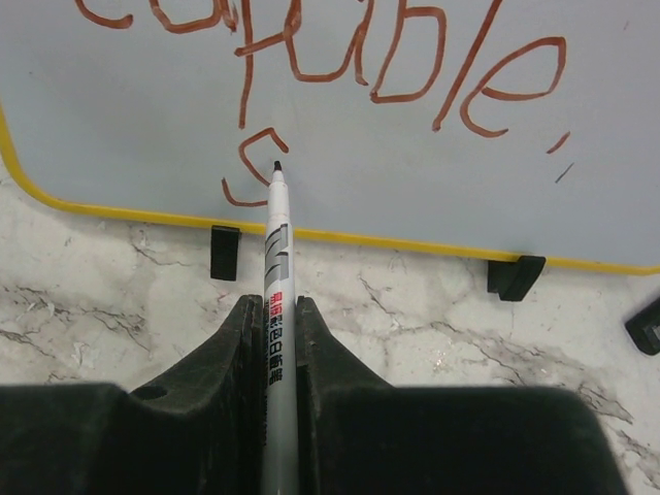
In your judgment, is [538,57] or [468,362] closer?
[538,57]

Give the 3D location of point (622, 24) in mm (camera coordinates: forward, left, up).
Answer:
(161, -100, 77)

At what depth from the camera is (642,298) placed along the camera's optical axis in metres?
0.29

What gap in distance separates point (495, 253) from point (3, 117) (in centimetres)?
23.2

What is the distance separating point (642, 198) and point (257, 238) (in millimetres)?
188

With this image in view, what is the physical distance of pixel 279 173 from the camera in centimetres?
18.0

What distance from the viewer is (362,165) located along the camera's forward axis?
7.71 inches

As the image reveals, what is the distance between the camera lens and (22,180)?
0.623 ft

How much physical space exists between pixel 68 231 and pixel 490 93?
0.21 meters

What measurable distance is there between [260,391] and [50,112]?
0.463ft

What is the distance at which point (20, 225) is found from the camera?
219mm

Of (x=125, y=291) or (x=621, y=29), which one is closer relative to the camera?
(x=621, y=29)

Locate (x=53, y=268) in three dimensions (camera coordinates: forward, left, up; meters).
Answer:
(0.219, 0.143, -0.011)

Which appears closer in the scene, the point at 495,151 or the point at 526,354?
the point at 495,151

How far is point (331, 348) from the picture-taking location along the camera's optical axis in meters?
0.10

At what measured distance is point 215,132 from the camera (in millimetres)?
183

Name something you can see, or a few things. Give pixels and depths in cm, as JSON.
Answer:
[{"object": "white marker", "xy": [278, 243], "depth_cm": 15.4}]

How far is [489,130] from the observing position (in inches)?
7.33
